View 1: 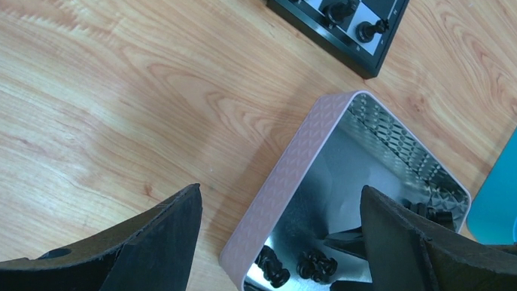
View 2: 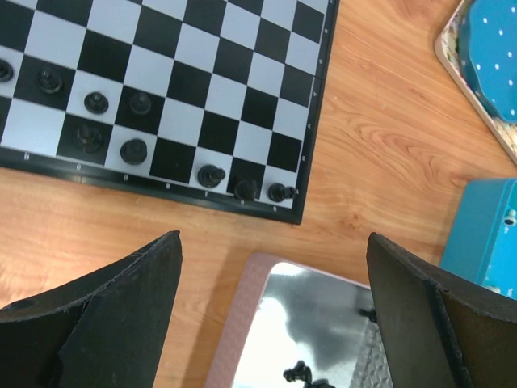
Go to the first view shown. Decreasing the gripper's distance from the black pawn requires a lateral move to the right.
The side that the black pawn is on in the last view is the left.
